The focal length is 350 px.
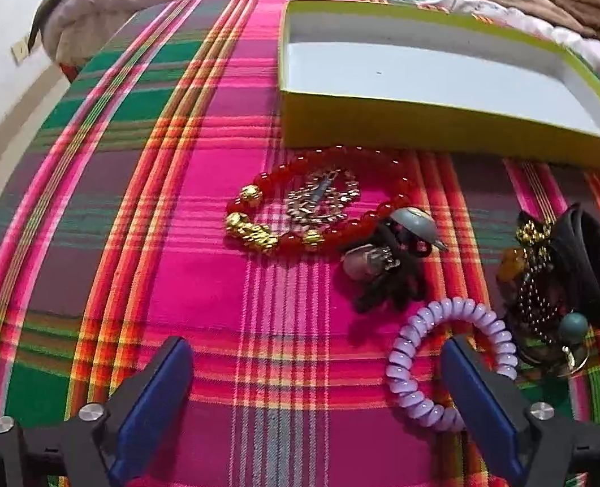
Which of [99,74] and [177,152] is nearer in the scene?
[177,152]

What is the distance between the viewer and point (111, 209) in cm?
15.5

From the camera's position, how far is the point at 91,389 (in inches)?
4.31

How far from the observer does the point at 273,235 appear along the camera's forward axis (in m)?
0.139

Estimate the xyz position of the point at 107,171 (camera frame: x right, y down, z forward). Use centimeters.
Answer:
(-10.7, -4.0, 16.9)

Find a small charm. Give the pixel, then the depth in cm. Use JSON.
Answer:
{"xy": [390, 266], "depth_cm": 12.5}

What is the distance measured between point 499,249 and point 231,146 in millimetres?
146

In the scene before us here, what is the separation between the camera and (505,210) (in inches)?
6.27

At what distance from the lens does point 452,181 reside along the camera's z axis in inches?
6.63

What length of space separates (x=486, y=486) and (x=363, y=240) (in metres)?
0.110

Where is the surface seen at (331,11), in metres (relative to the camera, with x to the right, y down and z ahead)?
(0.023, -0.188, 0.235)

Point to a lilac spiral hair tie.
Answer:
(408,354)

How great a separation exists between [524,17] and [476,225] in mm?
713

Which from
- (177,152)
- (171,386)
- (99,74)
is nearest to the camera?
(171,386)

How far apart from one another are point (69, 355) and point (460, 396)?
0.147 meters

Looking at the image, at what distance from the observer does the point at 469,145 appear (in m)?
0.172

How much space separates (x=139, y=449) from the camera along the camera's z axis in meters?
0.070

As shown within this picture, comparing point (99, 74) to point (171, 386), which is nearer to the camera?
point (171, 386)

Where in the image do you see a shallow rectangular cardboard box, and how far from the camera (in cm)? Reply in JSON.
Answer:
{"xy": [435, 130], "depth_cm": 16.4}

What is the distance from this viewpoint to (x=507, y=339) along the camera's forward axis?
11.4 cm
